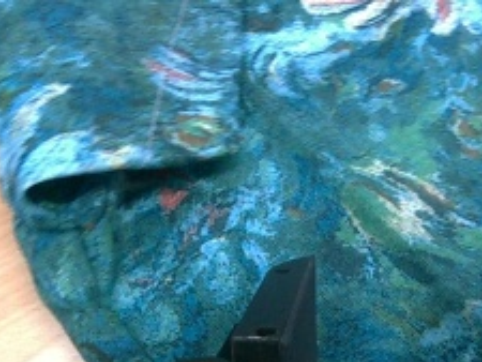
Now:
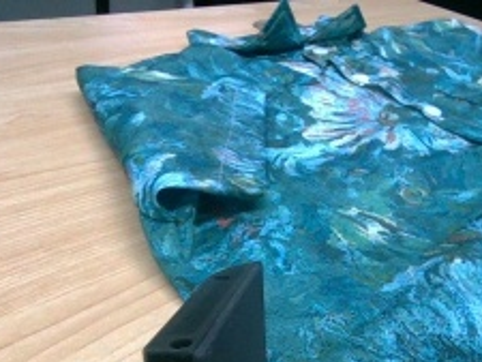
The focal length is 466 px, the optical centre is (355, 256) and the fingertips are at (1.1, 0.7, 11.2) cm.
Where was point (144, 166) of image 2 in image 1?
[10, 114]
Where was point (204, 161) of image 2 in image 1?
[126, 94]
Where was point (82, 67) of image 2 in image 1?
out of view
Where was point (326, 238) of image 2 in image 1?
[335, 229]
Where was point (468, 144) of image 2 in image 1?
out of view
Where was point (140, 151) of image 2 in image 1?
[7, 74]
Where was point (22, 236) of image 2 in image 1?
out of view
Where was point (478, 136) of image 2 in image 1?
out of view
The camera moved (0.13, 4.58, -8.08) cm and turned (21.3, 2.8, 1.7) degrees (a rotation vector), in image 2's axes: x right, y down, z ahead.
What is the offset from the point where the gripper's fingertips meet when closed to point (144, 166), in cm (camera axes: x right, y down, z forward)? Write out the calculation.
In image 1: (10, 114)
Lens distortion: small
Without the rotation = (10, 114) rotated by (-21.3, -2.8, -1.7) degrees = (-14, 300)
Shift in x = -14 − 144 = -158 px
Pixels from centre = -14 − 355 = -369 px
Depth = (focal length × move right − pixels from centre × move ahead) ÷ shift = (466 × 0.13 − (-369) × (-8.08)) ÷ (-158) = (60.58 − 2981.52) ÷ (-158) = -2920.94 ÷ (-158) = 18.5 cm
Right of the camera = (x − centre x) × depth ÷ focal length = (144 − 355) × 18.5 ÷ 466 = -8.4 cm
Down from the camera = (y − centre y) × depth ÷ focal length = (166 − 256) × 18.5 ÷ 466 = -3.6 cm
From the fingertips = (right, down, depth) − fingertips = (-8.4, -3.6, 18.5) − (1.1, 0.7, 11.2) = (-9.5, -4.3, 7.3) cm
Between the fingers? no
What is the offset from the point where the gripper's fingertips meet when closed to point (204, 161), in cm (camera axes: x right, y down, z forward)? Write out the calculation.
In image 1: (126, 94)
Lens distortion: small
Without the rotation = (126, 94) rotated by (-21.3, -2.8, -1.7) degrees = (108, 279)
Shift in y = 279 − 161 = 118 px
Pixels from centre = 279 − 256 = 23 px
Depth = (focal length × move down − pixels from centre × move ahead) ÷ shift = (466 × 4.58 − 23 × (-8.08)) ÷ 118 = (2134.28 − (-185.84)) ÷ 118 = 2320.12 ÷ 118 = 19.7 cm
Right of the camera = (x − centre x) × depth ÷ focal length = (204 − 355) × 19.7 ÷ 466 = -6.4 cm
Down from the camera = (y − centre y) × depth ÷ focal length = (161 − 256) × 19.7 ÷ 466 = -4.0 cm
From the fingertips = (right, down, depth) − fingertips = (-6.4, -4.0, 19.7) − (1.1, 0.7, 11.2) = (-7.5, -4.7, 8.5) cm
Between the fingers? no
